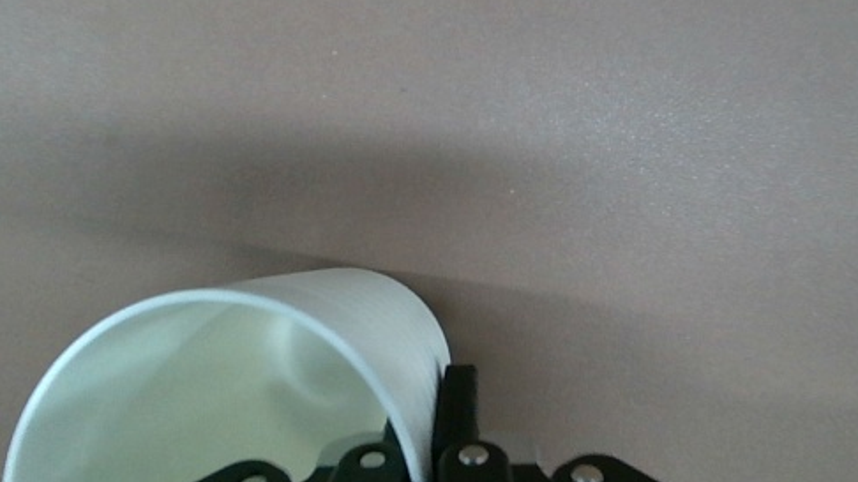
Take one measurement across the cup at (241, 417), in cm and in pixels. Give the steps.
Actual size ≈ 7.5 cm
Edges: (18, 425), (433, 411)
Size in pixels = √((433 − 18)² + (425 − 411)²) = 415 px
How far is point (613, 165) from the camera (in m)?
0.194
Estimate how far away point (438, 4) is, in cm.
19.6
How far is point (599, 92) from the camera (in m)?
0.194
